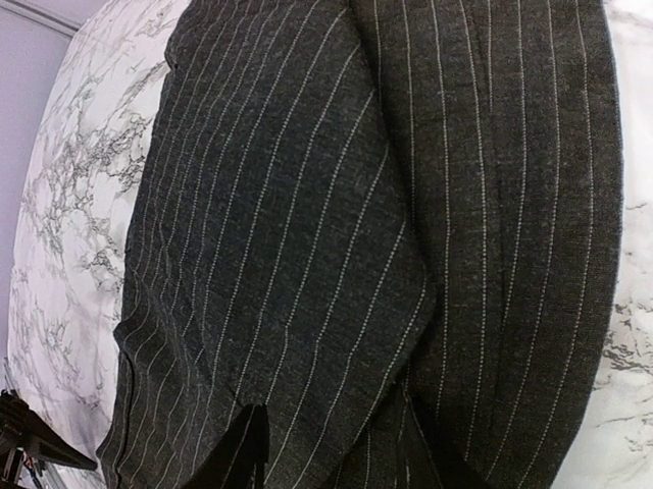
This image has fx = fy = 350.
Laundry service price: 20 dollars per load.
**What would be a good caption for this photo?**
Dark pinstriped fabric lies on a white marble-patterned surface beneath a gripper.

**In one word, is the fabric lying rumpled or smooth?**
Rumpled

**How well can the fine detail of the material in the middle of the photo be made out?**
It is fairly clear, with the weave and thin lines visible, though the picture is a little grainy.

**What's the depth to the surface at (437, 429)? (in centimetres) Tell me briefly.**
The camera depth at the surface at (437, 429) is 7.0 centimetres.

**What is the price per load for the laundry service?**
20 dollars

